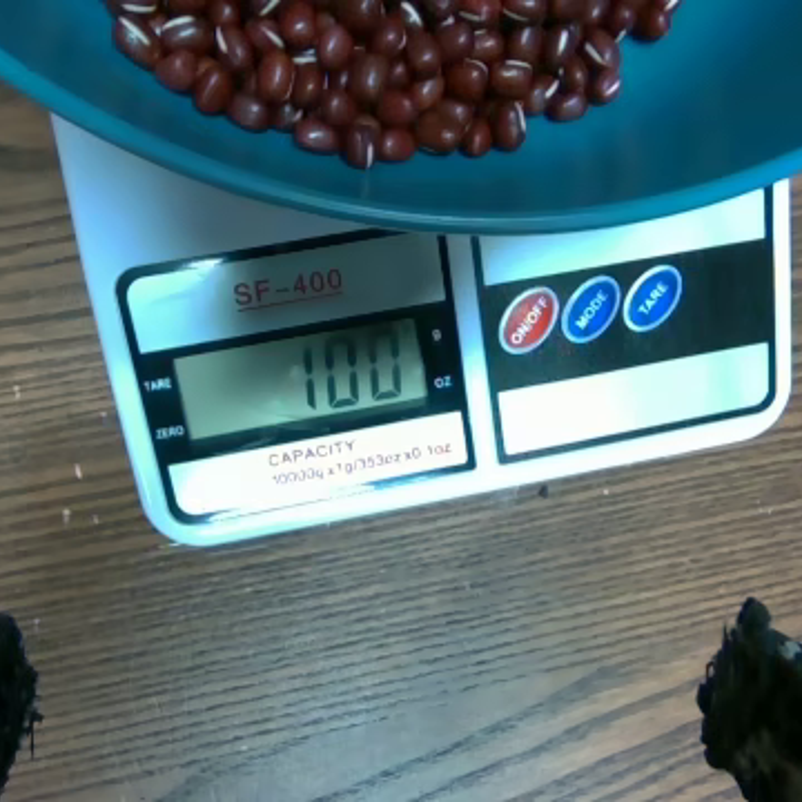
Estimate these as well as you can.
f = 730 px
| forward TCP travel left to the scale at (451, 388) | 7.4 centimeters |
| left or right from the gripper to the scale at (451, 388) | right |
